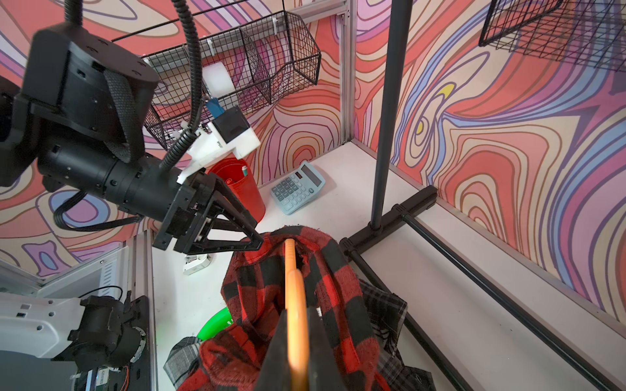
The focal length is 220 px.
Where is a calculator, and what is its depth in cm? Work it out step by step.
Position in the image: (301, 185)
Edge pixels: (278, 204), (318, 172)
Span in pixels = √((318 - 278)² + (204 - 172)²) = 51 px
Actual span ≈ 14.8 cm
Distance from the camera = focal length · actual span / span in pixels = 220 · 14.8 / 51 = 63.8 cm
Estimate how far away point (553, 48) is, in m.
0.320
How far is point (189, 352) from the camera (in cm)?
31.9
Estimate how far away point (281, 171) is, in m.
0.791
